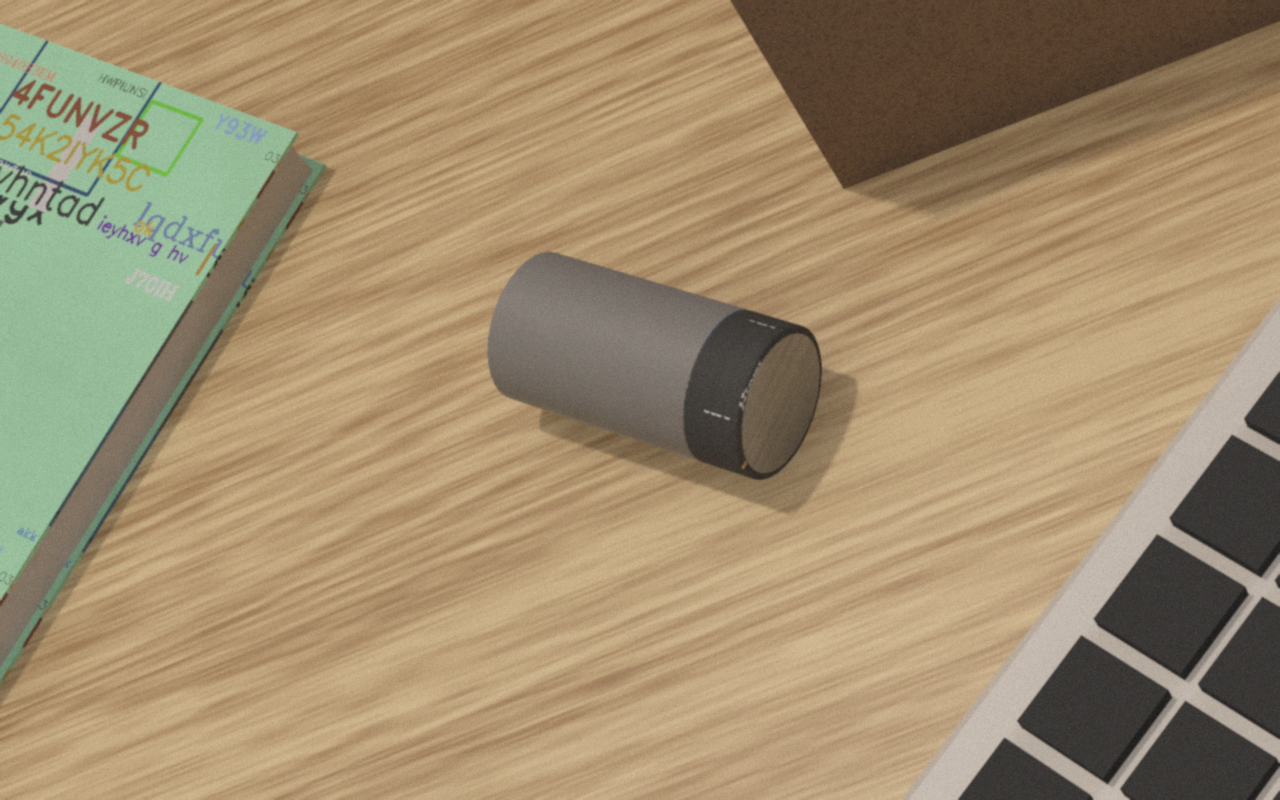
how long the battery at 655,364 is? Based on the photo, the length of the battery at 655,364 is estimated at 55 millimeters.
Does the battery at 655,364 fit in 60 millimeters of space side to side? yep
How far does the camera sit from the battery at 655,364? The battery at 655,364 sits 470 millimeters from the camera.
